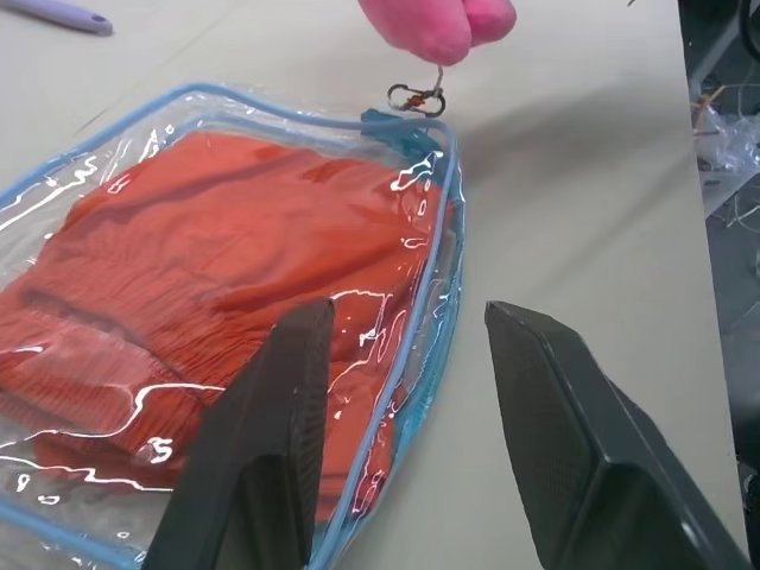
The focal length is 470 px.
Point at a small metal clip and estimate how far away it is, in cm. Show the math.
Pixel: (418, 97)
Edge pixels: (387, 97), (441, 91)
Size in the image = √((441 - 387)² + (97 - 91)²) = 54 px
Real size ≈ 3.8 cm
Depth = focal length × real size / size in the image = 470 × 3.8 / 54 = 33.1 cm
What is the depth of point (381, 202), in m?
0.23
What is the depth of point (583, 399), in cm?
6.4
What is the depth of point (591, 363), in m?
0.07
